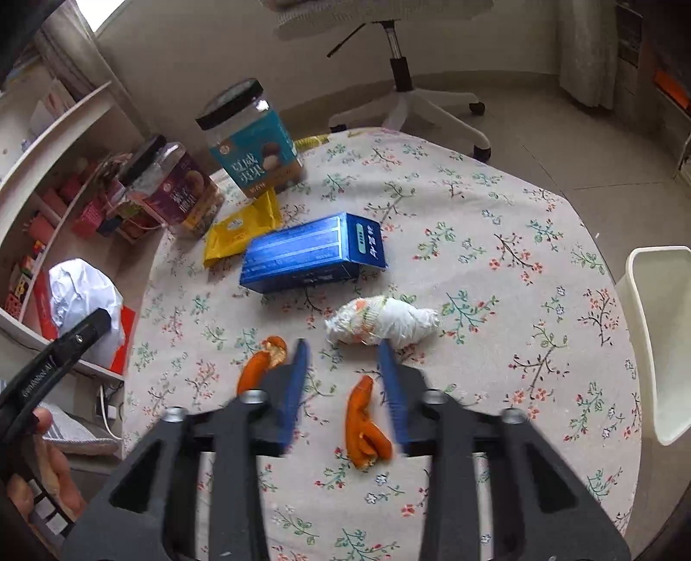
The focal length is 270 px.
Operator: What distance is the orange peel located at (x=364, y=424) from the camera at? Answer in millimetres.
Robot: Roughly 172 millimetres
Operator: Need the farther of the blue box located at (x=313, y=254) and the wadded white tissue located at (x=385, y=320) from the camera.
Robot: The blue box
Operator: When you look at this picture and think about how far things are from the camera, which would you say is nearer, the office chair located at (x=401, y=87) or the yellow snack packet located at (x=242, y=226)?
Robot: The yellow snack packet
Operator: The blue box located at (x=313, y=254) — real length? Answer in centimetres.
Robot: Roughly 13.7 centimetres
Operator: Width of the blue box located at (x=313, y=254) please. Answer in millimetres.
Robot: Roughly 58 millimetres
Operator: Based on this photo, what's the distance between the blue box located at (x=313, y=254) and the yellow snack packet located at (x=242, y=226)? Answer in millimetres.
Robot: Roughly 141 millimetres
